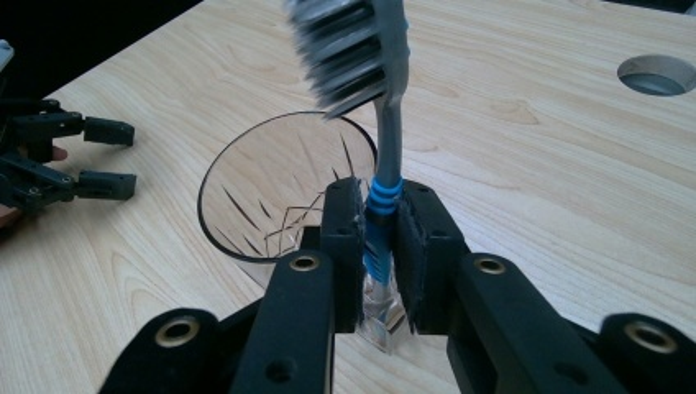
> distance camera the toothbrush @ column 386, row 140
In mm, please. Just the number.
87
> the camera and the spot at column 248, row 96 more than 500 mm apart? Reply YES or NO.
NO.
> Straight-line distance, the toothbrush @ column 386, row 140 to the spot at column 503, row 179? In mm, please. Just the number.
182
> How far is the spot at column 109, row 330 from the tumbler @ column 271, row 189? In mm, please. Just the number.
157
> Nearer to camera: the tumbler @ column 271, row 189, or the spot at column 542, row 324?
spot at column 542, row 324
> Depth to the spot at column 109, row 330, please. In mm, please. Just the number.
236
> Which one is farther, camera-wise: the spot at column 503, row 179 or the spot at column 301, row 137?
spot at column 503, row 179
